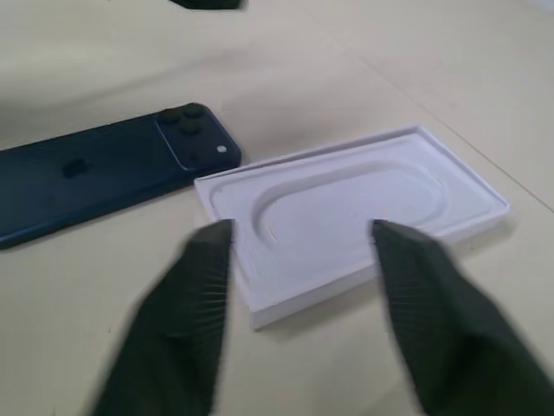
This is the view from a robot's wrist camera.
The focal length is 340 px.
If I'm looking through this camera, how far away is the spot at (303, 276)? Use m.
It's about 0.167 m away.
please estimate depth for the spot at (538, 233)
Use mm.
Approximately 193 mm.
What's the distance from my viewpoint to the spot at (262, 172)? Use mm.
Approximately 209 mm.
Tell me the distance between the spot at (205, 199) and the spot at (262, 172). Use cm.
Estimated: 3.9 cm.
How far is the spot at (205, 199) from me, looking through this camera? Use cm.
Its depth is about 19.4 cm.
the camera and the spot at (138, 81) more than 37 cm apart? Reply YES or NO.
NO
